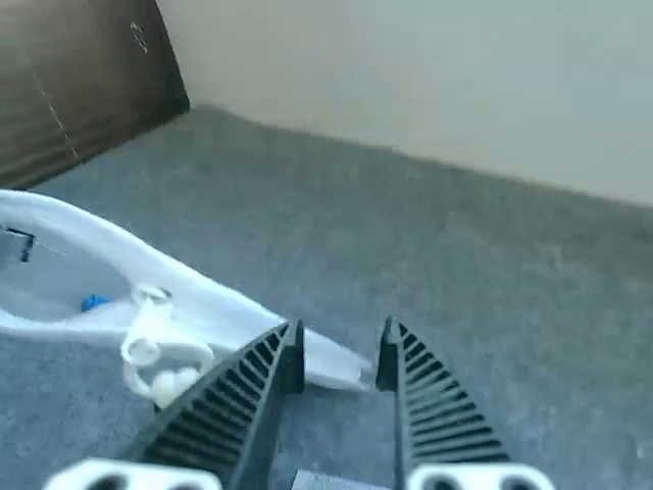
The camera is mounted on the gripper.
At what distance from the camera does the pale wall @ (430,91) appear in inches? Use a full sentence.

From the look of it, the pale wall @ (430,91) is 18.7 inches from the camera.

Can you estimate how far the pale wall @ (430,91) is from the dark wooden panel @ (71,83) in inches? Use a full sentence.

The direct distance between the dark wooden panel @ (71,83) and the pale wall @ (430,91) works out to 18.3 inches.

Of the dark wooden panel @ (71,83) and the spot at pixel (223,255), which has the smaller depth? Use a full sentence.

Comparing how far the dark wooden panel @ (71,83) and the spot at pixel (223,255) are from the camera, the nearer is the spot at pixel (223,255).

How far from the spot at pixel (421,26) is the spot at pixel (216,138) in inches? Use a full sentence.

The direct distance between the spot at pixel (216,138) and the spot at pixel (421,26) works out to 12.6 inches.

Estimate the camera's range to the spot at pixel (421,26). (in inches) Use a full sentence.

Seen from the camera, the spot at pixel (421,26) lies at a depth of 17.2 inches.

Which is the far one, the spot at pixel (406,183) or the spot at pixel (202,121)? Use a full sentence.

Between the spot at pixel (202,121) and the spot at pixel (406,183), the one that lies farther from the camera is the spot at pixel (202,121).

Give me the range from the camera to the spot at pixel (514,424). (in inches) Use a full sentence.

The spot at pixel (514,424) is at a depth of 10.8 inches.

